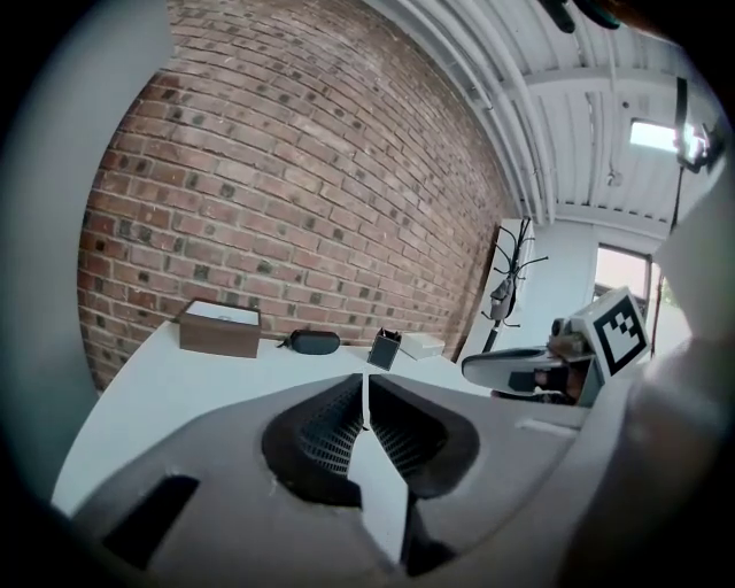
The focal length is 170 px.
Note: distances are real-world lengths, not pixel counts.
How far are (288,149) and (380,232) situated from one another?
434mm

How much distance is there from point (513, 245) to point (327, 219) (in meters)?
1.449

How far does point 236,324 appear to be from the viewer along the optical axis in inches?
13.89

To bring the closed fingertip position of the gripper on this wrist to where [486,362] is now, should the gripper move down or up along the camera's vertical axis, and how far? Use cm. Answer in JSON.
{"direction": "down", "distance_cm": 2.0}

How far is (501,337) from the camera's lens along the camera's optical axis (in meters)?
1.217

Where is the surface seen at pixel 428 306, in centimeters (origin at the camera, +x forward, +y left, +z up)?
(98.1, -35.8, -9.6)

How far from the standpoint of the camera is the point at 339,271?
0.615 metres

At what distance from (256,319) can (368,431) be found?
0.414 m

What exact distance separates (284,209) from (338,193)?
18.8cm

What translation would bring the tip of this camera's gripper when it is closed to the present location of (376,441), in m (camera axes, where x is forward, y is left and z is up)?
(0.169, -0.009, -0.248)

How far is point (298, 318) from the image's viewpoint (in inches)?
22.37

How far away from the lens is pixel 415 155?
26.24 inches

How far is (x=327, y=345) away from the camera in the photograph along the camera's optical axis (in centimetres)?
54.3

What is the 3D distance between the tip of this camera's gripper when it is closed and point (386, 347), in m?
0.495

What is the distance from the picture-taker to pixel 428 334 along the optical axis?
106.4 centimetres

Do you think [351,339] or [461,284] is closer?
[351,339]

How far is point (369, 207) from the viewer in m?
0.615

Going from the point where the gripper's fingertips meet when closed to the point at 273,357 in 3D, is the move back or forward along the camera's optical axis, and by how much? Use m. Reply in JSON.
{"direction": "forward", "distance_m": 0.324}

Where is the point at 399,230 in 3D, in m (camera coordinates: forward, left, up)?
(0.722, -0.136, 0.257)

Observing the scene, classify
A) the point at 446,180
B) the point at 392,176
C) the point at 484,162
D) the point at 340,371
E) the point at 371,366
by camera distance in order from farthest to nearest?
the point at 484,162 > the point at 446,180 > the point at 392,176 > the point at 371,366 > the point at 340,371

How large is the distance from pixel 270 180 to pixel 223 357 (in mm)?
493

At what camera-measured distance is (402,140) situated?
61.1 centimetres

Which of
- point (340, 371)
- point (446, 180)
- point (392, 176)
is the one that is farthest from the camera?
point (446, 180)

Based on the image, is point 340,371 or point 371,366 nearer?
point 340,371

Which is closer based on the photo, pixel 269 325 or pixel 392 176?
pixel 269 325

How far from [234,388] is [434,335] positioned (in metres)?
1.109

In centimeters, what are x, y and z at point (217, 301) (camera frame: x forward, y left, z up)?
(41.2, 43.5, -3.5)
